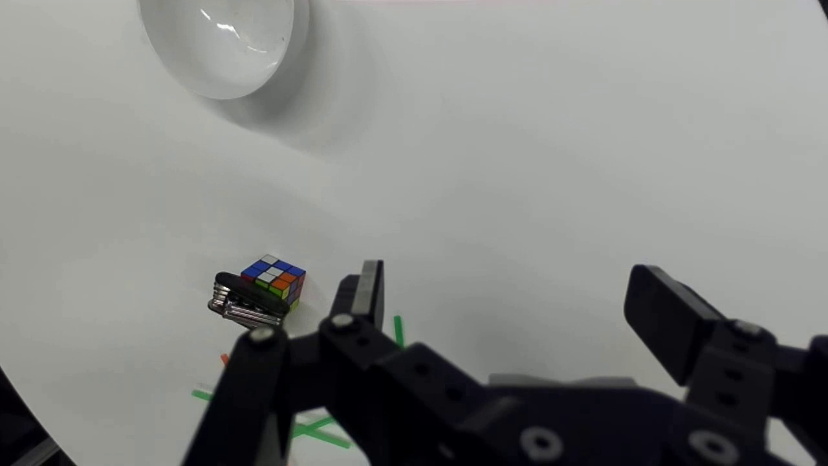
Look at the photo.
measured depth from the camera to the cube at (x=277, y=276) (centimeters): 50.3
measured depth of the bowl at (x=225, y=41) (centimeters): 44.6
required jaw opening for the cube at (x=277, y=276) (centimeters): 6.2
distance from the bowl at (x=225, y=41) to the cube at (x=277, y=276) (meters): 0.251
